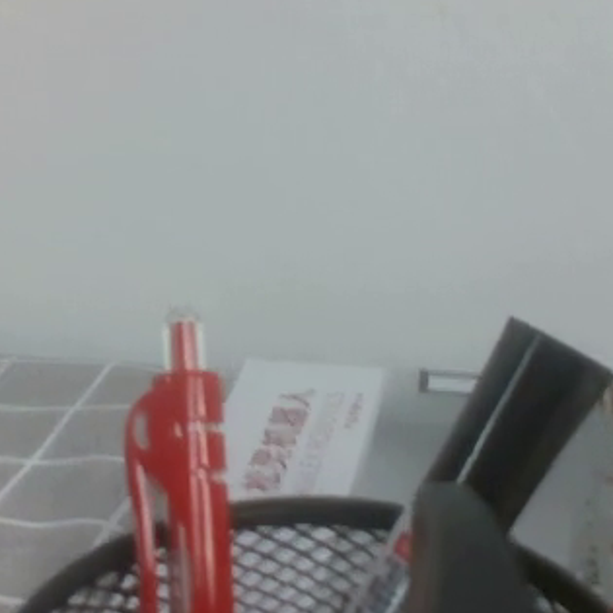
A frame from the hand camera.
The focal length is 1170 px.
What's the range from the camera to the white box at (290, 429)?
39.2 centimeters
